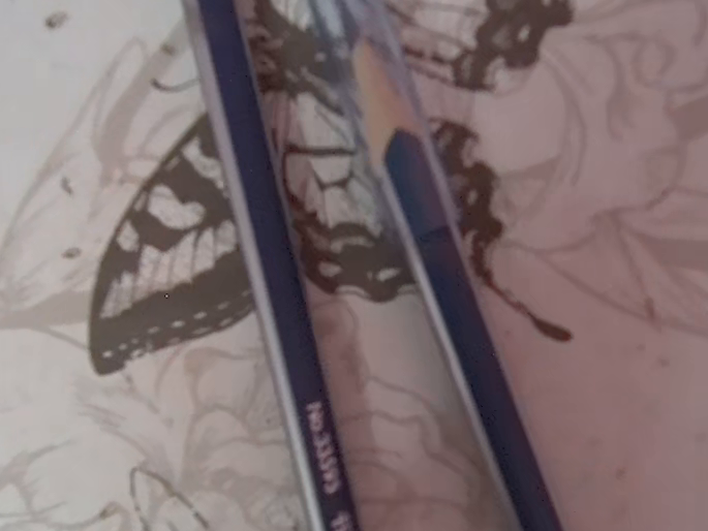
- please estimate depth for the spot at column 641, row 130
(Unit: m)
- 0.090 meters
- Calculate the distance from the spot at column 554, row 496 to the spot at column 670, row 53. (Unit: m)
- 0.054 meters
- Estimate how far from the lens the spot at column 348, row 65 is. (Unit: m)
- 0.095 meters
- Can you tell how far the spot at column 554, row 496 is from the camera, in m?
- 0.091 meters
- Compute the depth of the spot at column 644, row 105 in camera coordinates. (Unit: m)
- 0.090 meters
- Using depth, how far is the spot at column 644, row 105 from the spot at column 175, row 145, in m?
- 0.062 meters
